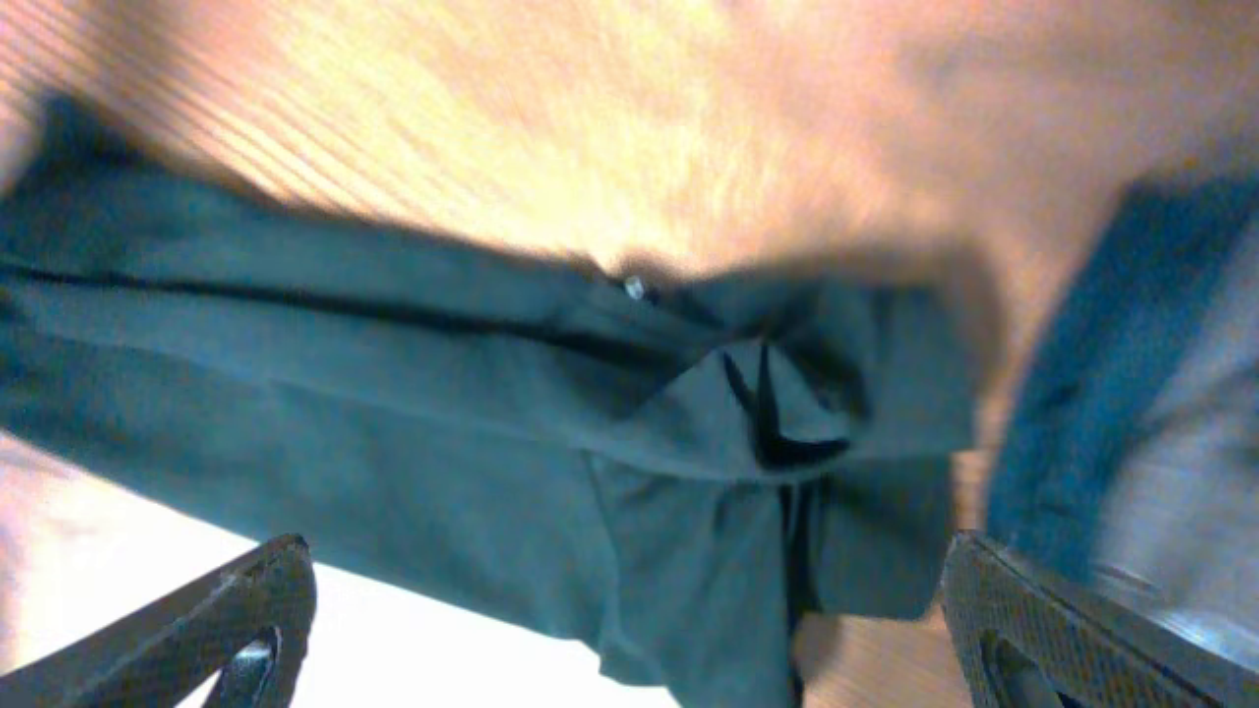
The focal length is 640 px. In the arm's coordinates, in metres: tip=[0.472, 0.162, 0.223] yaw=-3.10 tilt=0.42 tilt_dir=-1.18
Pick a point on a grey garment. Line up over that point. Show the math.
Grey garment: at (1173, 557)
Where the gripper would land: (685, 433)
Gap right in the image ≈ 0.161 m
Gap up in the image ≈ -0.037 m
Image right, in the arm's axes = (cos(yaw), sin(yaw)) = (cos(-3.10), sin(-3.10)) = (-0.999, -0.042)
Image up, in the arm's axes = (-sin(yaw), cos(yaw)) = (0.042, -0.999)
Move = gap right × image right + gap up × image up = 0.161 × (-0.999, -0.042) + (-0.037) × (0.042, -0.999) = (-0.162, 0.030) m
New position = tip + move = (0.472, 0.162) + (-0.162, 0.030) = (0.310, 0.192) m
Distance to move = √((-0.162)² + 0.030²) = 0.165 m
Already lined up (within 0.02 m)? 0.165 ≥ 0.02, so no
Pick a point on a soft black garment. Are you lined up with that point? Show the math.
Soft black garment: at (465, 443)
Where the gripper would land: (685, 433)
Gap right in the image ≈ -0.123 m
Gap up in the image ≈ -0.023 m
Image right, in the arm's axes = (cos(yaw), sin(yaw)) = (cos(-3.10), sin(-3.10)) = (-0.999, -0.042)
Image up, in the arm's axes = (-sin(yaw), cos(yaw)) = (0.042, -0.999)
Move = gap right × image right + gap up × image up = -0.123 × (-0.999, -0.042) + (-0.023) × (0.042, -0.999) = (0.122, 0.028) m
New position = tip + move = (0.472, 0.162) + (0.122, 0.028) = (0.594, 0.190) m
Distance to move = √(0.122² + 0.028²) = 0.125 m
Lined up (within 0.02 m)? 0.125 ≥ 0.02, so no
